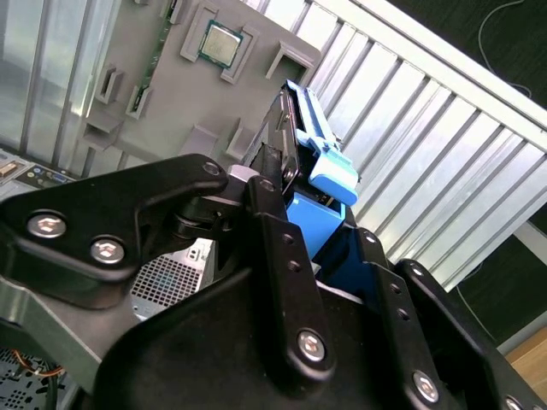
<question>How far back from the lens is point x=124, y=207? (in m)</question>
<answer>Roughly 0.08 m.</answer>
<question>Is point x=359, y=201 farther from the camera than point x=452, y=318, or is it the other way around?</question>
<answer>Point x=359, y=201 is further away.</answer>
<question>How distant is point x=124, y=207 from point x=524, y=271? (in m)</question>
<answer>1.95 m</answer>
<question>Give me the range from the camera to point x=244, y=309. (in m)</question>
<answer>It's 0.07 m away.</answer>
